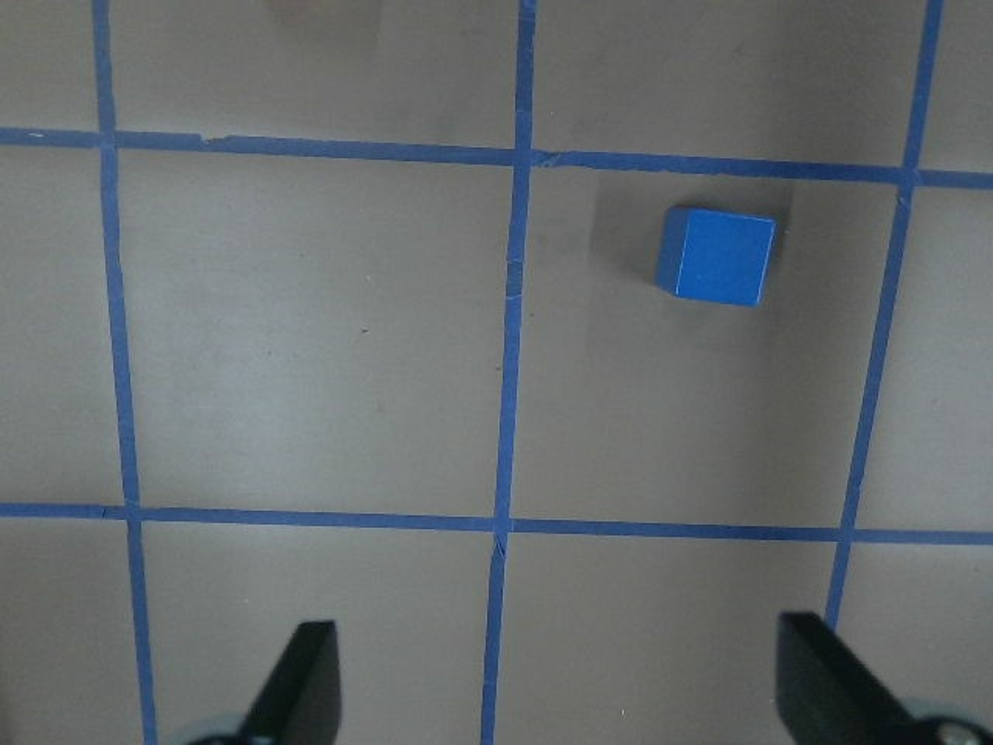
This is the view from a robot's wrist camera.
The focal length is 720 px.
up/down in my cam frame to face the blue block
up
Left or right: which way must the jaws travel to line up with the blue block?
right
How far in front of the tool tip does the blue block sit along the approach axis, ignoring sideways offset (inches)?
10.0
